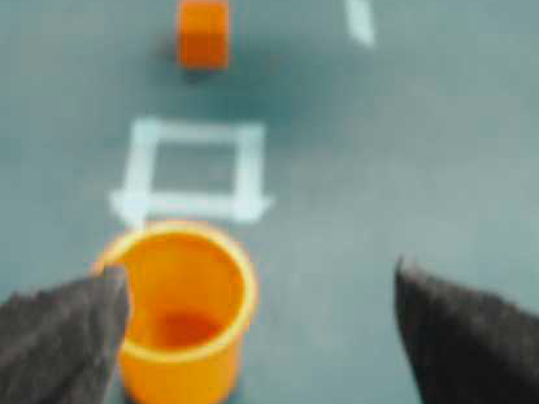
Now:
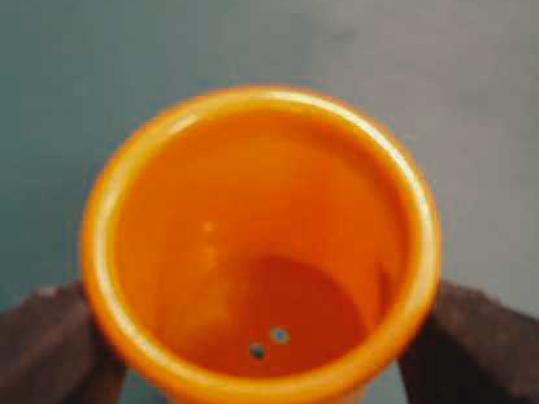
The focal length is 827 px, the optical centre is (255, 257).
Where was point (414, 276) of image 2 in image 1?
moved
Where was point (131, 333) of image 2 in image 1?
moved
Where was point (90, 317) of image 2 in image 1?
on the gripper
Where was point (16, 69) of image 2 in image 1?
out of view
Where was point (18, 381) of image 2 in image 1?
on the gripper
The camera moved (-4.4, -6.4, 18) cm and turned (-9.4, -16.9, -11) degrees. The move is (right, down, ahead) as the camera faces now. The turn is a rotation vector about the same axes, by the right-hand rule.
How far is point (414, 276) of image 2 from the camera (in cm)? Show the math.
In image 1: it moved, so can't triangulate
Depth by eye ≈ 12.7 cm
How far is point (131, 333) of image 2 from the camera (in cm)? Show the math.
In image 1: it moved, so can't triangulate
Depth by eye ≈ 12.4 cm
